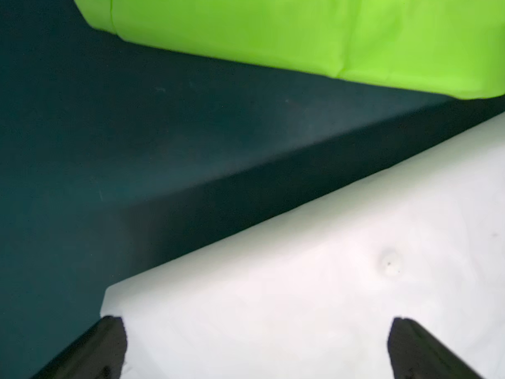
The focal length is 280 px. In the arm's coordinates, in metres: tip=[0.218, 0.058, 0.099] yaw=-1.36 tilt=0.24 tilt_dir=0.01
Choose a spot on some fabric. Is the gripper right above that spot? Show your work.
Fabric: pixel (388, 10)
Where the gripper would land: (254, 250)
Gap right in the picture ≈ 0.069 m
Gap up in the picture ≈ 0.115 m
Picture right, in the arm's axes = (cos(yaw), sin(yaw)) = (cos(-1.36), sin(-1.36)) = (0.209, -0.978)
Picture up, in the arm's axes = (-sin(yaw), cos(yaw)) = (0.978, 0.209)
Move = gap right × picture right + gap up × picture up = 0.069 × (0.209, -0.978) + 0.115 × (0.978, 0.209) = (0.127, -0.043) m
New position = tip + move = (0.218, 0.058) + (0.127, -0.043) = (0.345, 0.015) m
Distance to move = √(0.127² + (-0.043)²) = 0.134 m
Lined up (within 0.02 m)? 0.134 ≥ 0.02, so no
